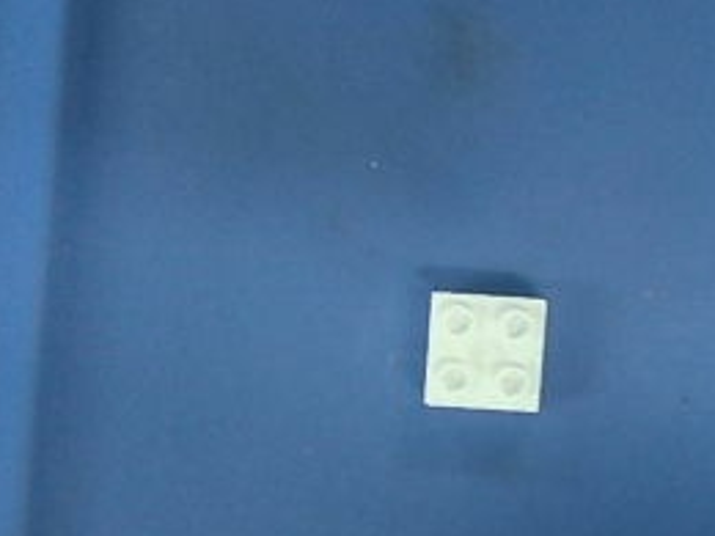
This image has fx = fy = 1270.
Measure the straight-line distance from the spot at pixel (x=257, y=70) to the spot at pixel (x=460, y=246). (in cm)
7.8
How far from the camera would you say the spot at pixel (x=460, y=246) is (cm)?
38.7
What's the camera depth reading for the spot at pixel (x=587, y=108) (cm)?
38.4
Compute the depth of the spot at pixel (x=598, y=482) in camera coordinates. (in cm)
38.4
